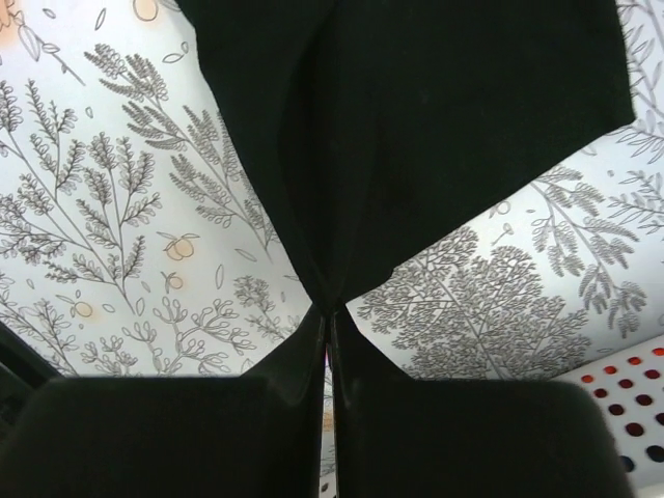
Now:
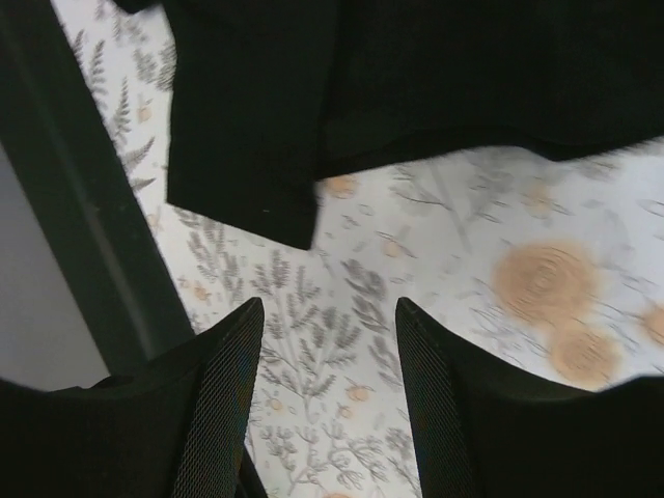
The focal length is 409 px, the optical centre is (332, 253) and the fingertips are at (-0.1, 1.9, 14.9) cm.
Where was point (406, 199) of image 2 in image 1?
out of view
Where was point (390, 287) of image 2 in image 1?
[166, 73]
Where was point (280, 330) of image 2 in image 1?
[43, 198]
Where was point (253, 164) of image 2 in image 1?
out of view
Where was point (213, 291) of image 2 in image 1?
out of view
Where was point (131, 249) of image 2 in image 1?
out of view
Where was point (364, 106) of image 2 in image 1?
out of view
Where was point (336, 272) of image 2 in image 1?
[82, 75]
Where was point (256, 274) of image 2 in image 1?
out of view
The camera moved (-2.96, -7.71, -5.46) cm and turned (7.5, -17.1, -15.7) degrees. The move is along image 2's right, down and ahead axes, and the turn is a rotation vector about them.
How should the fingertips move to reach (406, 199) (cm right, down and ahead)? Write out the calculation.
Match in image 1: out of view, so can't triangulate
Depth ≈ 21.6 cm
Right of the camera = (x - centre x) × depth / focal length = (406 - 332) × 21.6 / 409 = 3.9 cm
Down from the camera = (y - centre y) × depth / focal length = (199 - 253) × 21.6 / 409 = -2.9 cm
Offset = (right, down, depth) - fingertips = (3.9, -2.9, 21.6) - (-0.1, 1.9, 14.9) = (4.0, -4.8, 6.7) cm
Is that point where the fingertips would close? no
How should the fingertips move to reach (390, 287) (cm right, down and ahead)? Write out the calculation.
Match in image 1: (166, 73)
Lens distortion: small
Corrected for the turn = (166, 73) rotated by (-7.5, 17.1, 15.7) degrees = (341, 123)
Parallax in y = 123 - 287 = -164 px
Pixels from centre = 123 - 253 = -130 px
Depth = (focal length × move down - pixels from centre × move ahead) / parallax = (409 × (-7.71) - (-130) × (-5.46)) / (-164) = (-3153.39 - 709.8) / (-164) = -3863.19 / (-164) = 23.6 cm
Right of the camera = (x - centre x) × depth / focal length = (390 - 332) × 23.6 / 409 = 3.3 cm
Down from the camera = (y - centre y) × depth / focal length = (287 - 253) × 23.6 / 409 = 2.0 cm
Offset = (right, down, depth) - fingertips = (3.3, 2.0, 23.6) - (-0.1, 1.9, 14.9) = (3.4, 0.1, 8.7) cm
Is that point where the fingertips would close? no
